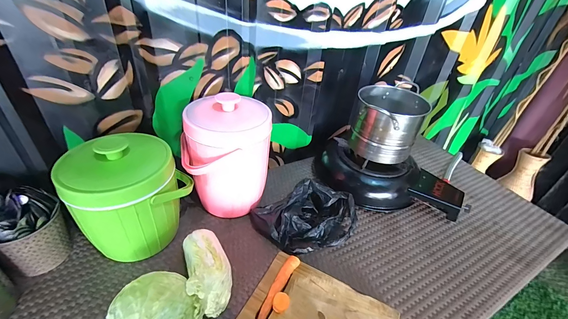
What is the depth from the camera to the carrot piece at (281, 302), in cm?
54.5
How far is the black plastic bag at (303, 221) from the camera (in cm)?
72.7
